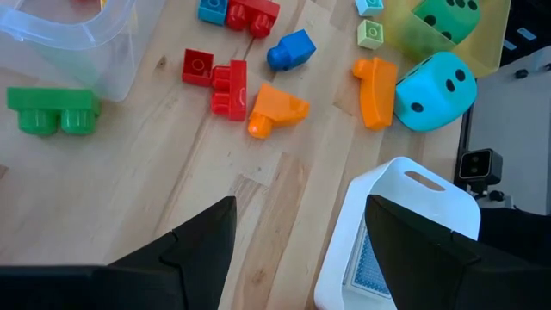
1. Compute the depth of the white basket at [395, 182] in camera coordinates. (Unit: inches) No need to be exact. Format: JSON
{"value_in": 14}
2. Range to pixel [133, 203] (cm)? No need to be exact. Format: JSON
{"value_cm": 28}
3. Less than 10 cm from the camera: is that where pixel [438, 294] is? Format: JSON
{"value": true}
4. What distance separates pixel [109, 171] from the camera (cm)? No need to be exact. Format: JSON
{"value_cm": 28}
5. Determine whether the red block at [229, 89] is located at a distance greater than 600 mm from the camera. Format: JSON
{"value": false}
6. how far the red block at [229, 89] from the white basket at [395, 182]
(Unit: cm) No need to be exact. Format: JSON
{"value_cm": 24}
